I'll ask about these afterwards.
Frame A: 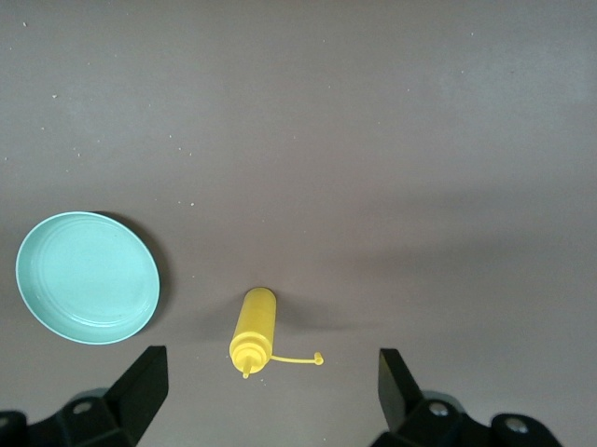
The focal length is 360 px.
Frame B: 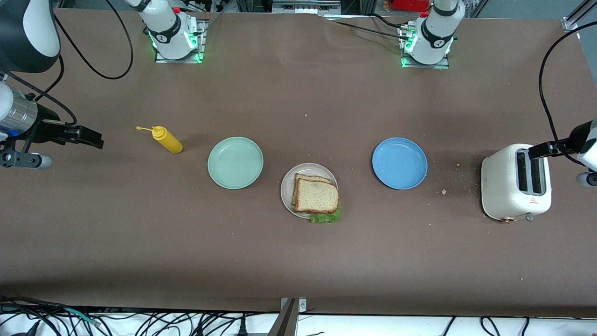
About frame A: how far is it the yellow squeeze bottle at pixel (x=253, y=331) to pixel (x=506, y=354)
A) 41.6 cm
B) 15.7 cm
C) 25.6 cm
A
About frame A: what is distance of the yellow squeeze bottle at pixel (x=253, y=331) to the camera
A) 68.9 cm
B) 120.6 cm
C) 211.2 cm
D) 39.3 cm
D
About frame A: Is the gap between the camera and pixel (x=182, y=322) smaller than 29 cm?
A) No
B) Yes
A
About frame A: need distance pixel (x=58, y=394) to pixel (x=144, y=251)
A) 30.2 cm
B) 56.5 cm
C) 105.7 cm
A
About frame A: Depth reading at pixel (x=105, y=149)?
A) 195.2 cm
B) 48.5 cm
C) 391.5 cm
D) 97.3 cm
B
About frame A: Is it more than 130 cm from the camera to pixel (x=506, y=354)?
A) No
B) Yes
A
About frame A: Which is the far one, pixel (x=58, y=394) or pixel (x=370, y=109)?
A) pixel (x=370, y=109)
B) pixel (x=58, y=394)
B
